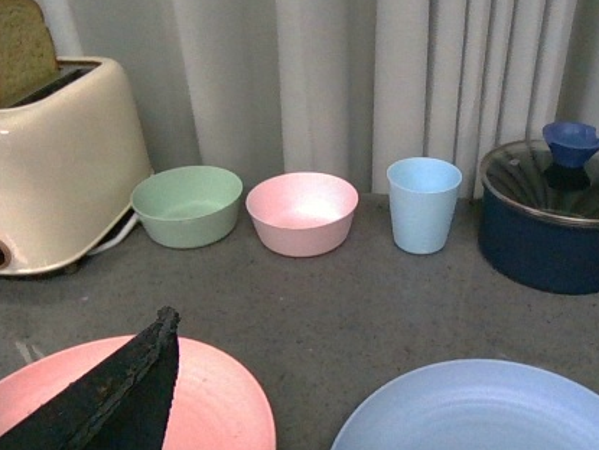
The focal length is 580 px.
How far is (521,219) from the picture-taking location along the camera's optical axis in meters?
0.506

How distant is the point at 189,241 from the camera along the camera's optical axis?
1.997 ft

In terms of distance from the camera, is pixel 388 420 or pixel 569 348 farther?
pixel 569 348

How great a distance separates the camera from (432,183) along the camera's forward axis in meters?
0.604

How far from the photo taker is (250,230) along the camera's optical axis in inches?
25.24

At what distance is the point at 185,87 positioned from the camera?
0.697m

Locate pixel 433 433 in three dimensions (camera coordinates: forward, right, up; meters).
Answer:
(0.394, 0.093, -0.145)

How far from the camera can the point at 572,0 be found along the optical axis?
540 millimetres

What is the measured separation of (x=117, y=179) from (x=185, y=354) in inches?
10.42

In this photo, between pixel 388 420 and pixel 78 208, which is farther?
pixel 78 208

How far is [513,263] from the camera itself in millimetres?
537

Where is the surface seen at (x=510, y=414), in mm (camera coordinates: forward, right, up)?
(402, 151, -137)

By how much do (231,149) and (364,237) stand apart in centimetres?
20.5

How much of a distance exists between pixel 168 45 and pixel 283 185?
21.3cm

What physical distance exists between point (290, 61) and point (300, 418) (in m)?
0.374

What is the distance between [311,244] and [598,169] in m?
0.299

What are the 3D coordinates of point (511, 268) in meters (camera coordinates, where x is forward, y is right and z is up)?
(0.541, 0.206, -0.043)

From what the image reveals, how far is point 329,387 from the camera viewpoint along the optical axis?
1.470 ft

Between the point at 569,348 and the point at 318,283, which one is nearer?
the point at 569,348

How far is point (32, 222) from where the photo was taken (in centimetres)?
53.9

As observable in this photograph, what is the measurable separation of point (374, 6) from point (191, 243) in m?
0.321

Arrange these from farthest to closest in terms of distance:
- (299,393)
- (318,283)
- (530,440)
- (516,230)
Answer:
(318,283), (516,230), (299,393), (530,440)

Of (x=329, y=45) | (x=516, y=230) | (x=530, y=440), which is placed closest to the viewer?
(x=530, y=440)
